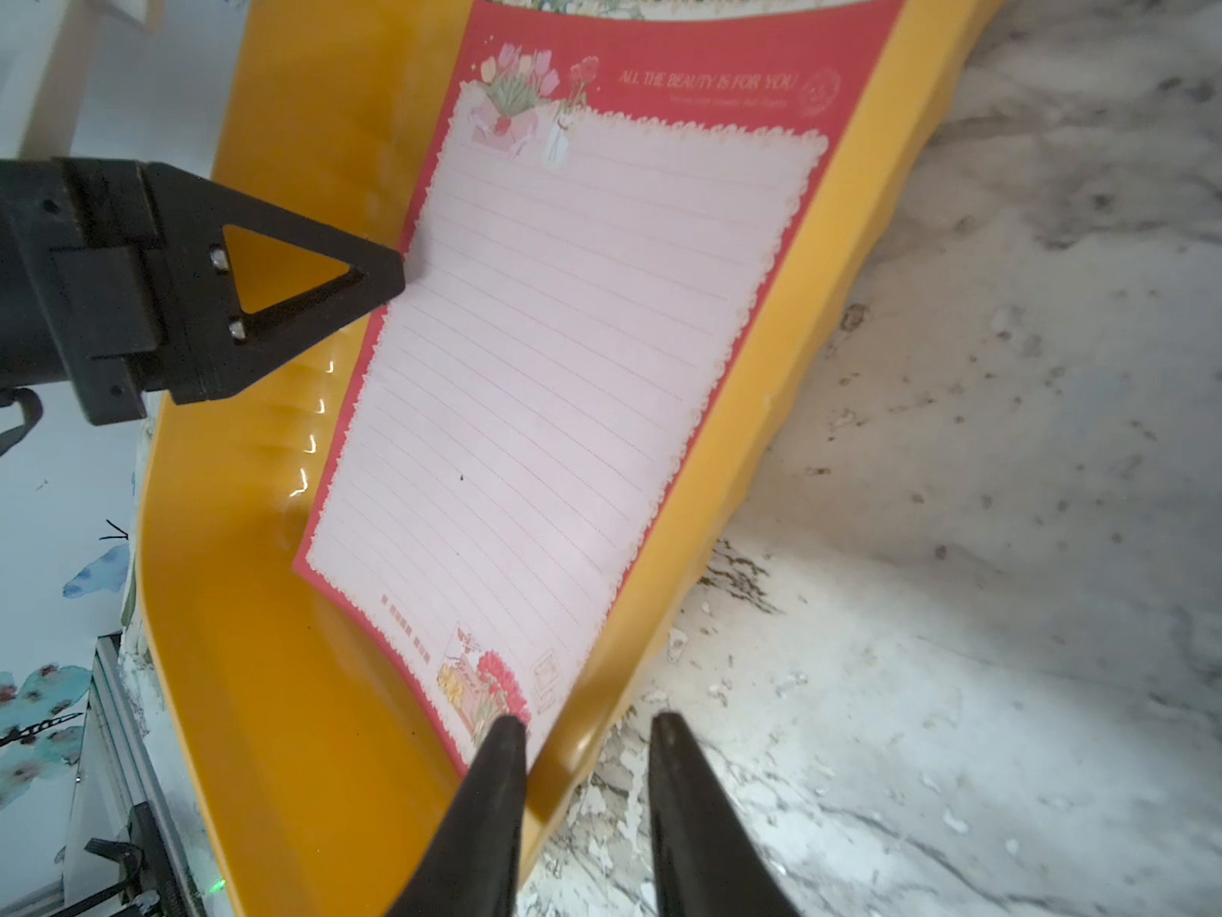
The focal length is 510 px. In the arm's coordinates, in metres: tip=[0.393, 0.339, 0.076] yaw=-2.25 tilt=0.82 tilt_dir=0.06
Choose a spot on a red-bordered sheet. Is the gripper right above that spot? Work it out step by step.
Red-bordered sheet: pixel (553, 357)
Spot straight below the gripper: (578, 748)
Offset right in the image ~ -0.041 m
Offset up in the image ~ 0.086 m
Image right, in the arm's axes = (cos(yaw), sin(yaw)) = (cos(-2.25), sin(-2.25)) = (-0.628, -0.778)
Image up, in the arm's axes = (-sin(yaw), cos(yaw)) = (0.778, -0.628)
Move = offset right * image right + offset up * image up = -0.041 * (-0.628, -0.778) + 0.086 * (0.778, -0.628) = (0.093, -0.022) m
Goal = tip + move = (0.393, 0.339) + (0.093, -0.022) = (0.486, 0.317) m
Distance to move = sqrt(0.093**2 + (-0.022)**2) = 0.096 m
Lined up (within 0.02 m)? 0.096 >= 0.02, so no
